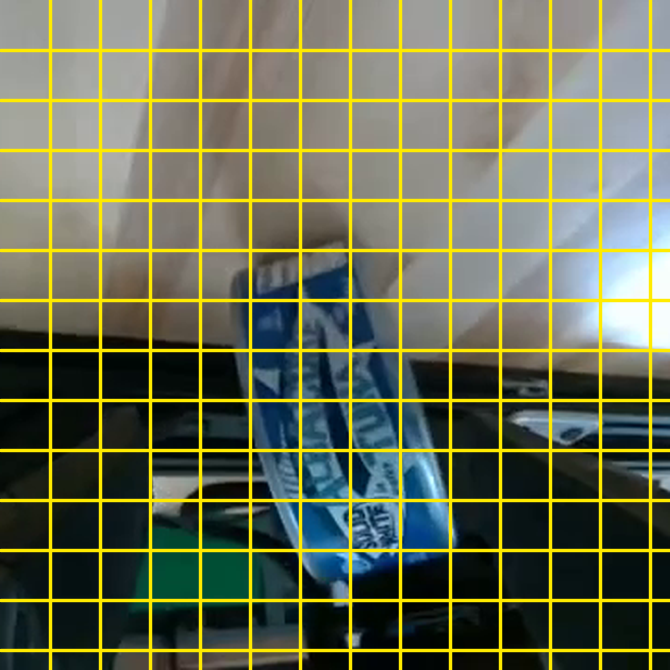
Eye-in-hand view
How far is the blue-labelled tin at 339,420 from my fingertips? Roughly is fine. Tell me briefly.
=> Around 3 centimeters to the blue-labelled tin at 339,420.
